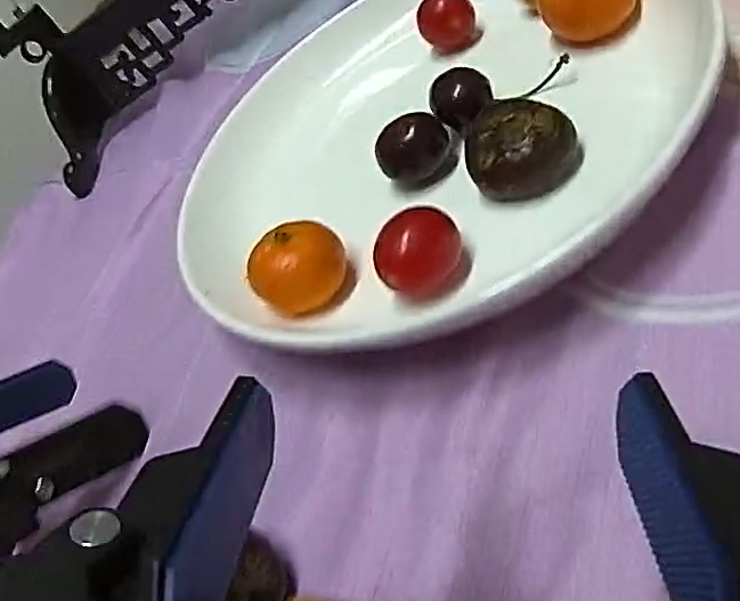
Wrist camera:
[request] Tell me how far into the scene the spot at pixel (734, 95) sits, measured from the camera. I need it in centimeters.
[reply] Estimated at 23.2 cm.
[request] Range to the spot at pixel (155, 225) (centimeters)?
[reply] The depth is 41.8 cm.
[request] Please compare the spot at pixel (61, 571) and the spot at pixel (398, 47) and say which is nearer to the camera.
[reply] Looks like the spot at pixel (61, 571).
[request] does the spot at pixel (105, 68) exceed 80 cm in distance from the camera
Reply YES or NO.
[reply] NO
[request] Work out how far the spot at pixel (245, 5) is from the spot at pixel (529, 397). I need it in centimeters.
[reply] Looks like 43.3 cm.
